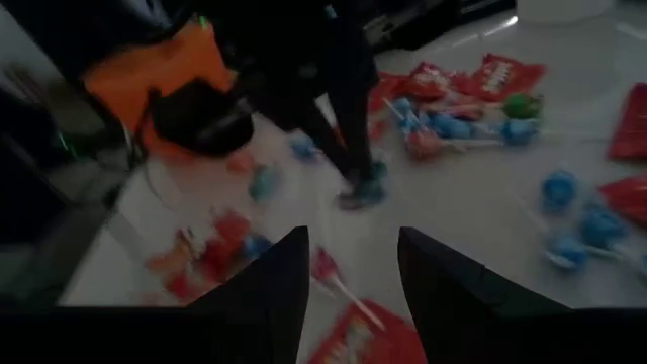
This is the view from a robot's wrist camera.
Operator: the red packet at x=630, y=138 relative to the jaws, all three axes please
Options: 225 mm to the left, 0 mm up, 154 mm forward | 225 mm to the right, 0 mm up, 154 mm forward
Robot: 225 mm to the right, 0 mm up, 154 mm forward
